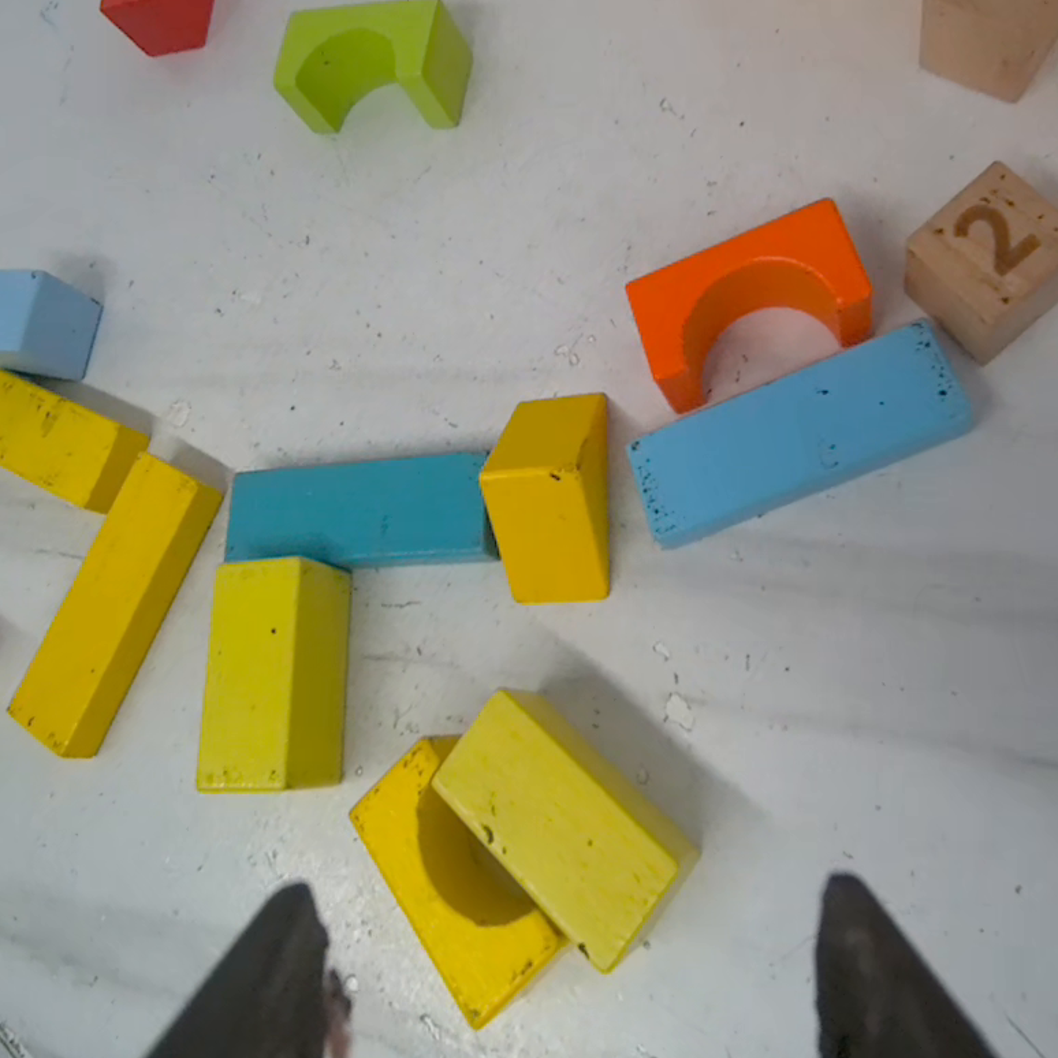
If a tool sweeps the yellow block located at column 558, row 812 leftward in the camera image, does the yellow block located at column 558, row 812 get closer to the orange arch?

no

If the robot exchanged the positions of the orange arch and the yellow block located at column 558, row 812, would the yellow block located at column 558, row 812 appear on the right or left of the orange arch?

right

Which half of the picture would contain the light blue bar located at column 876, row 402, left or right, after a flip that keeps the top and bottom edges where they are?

left

